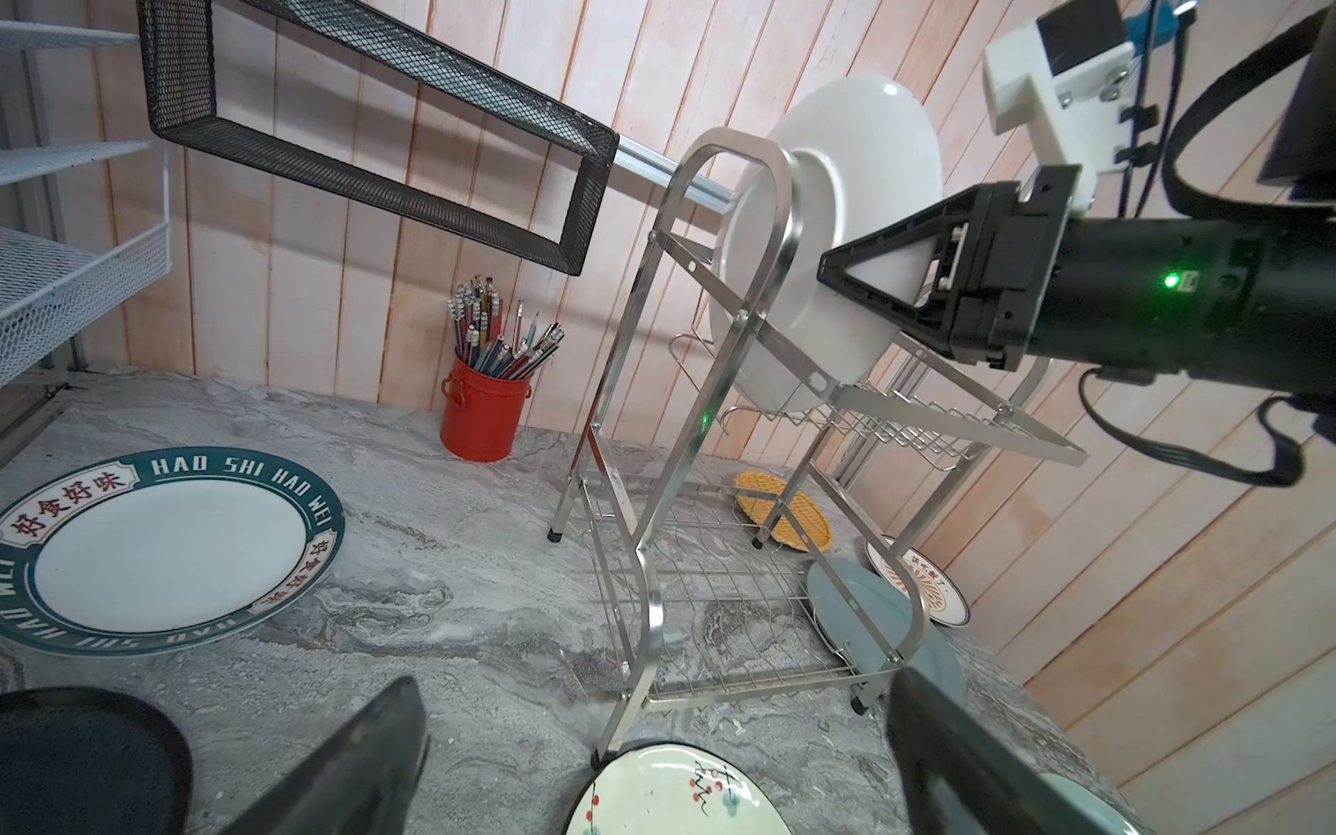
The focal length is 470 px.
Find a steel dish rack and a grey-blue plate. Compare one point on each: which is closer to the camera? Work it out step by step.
Steel dish rack: pixel (707, 610), depth ≈ 54.6 cm
Grey-blue plate: pixel (879, 595), depth ≈ 67.7 cm
Compare the depths: 54.6 < 67.7
Answer: steel dish rack
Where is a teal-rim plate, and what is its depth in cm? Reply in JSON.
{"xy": [164, 546], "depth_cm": 36.8}
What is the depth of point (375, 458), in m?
0.53
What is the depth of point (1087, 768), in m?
0.59
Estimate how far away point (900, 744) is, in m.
0.09
